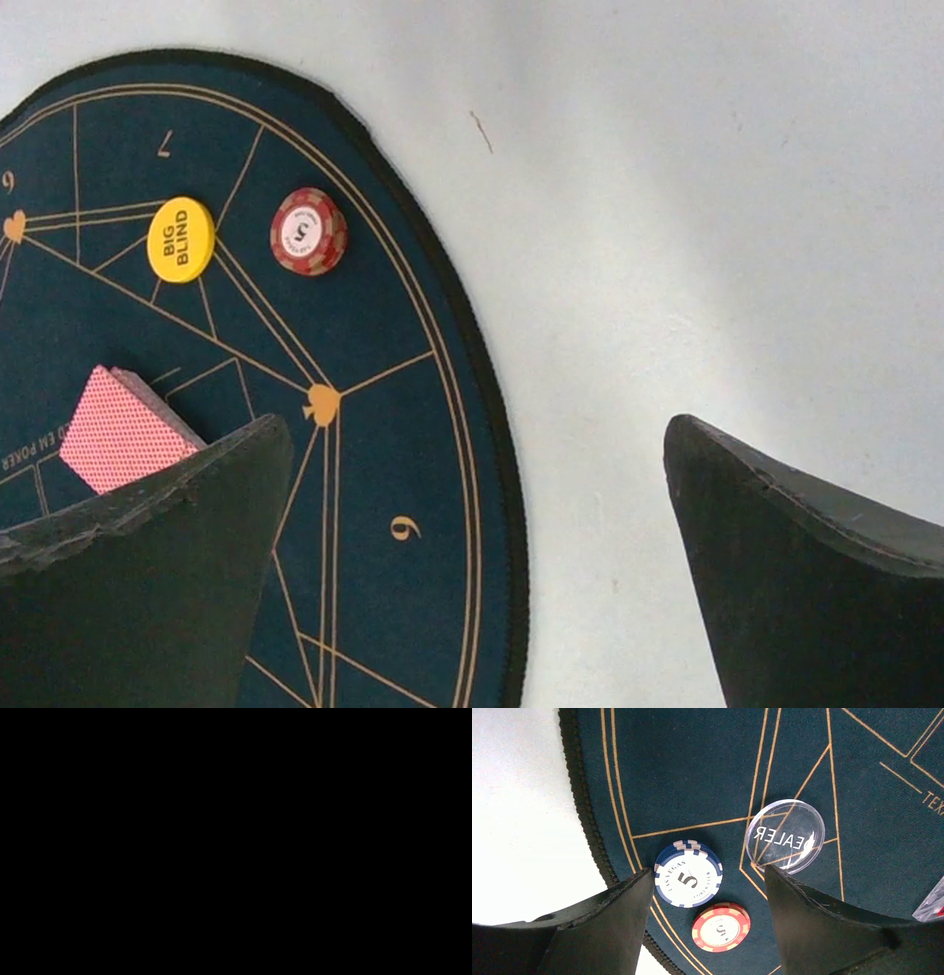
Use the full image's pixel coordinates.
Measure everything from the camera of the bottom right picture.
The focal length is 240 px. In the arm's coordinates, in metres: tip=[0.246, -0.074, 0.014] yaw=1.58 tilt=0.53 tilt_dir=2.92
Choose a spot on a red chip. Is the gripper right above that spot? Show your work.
Red chip: at (720, 927)
Spot straight below the gripper: (705, 870)
Offset right in the image ≈ 0.011 m
Offset up in the image ≈ -0.045 m
Image right, in the arm's axes = (cos(yaw), sin(yaw)) = (cos(1.58), sin(1.58)) = (-0.009, 1.000)
Image up, in the arm's axes = (-sin(yaw), cos(yaw)) = (-1.000, -0.009)
Move = offset right · image right + offset up · image up = 0.011 · (-0.009, 1.000) + (-0.045) · (-1.000, -0.009) = (0.045, 0.011) m
Target = tip + move = (0.246, -0.074) + (0.045, 0.011) = (0.291, -0.063) m
Length of the move = √(0.045² + 0.011²) = 0.046 m
Lined up (within 0.02 m)? 0.046 ≥ 0.02, so no
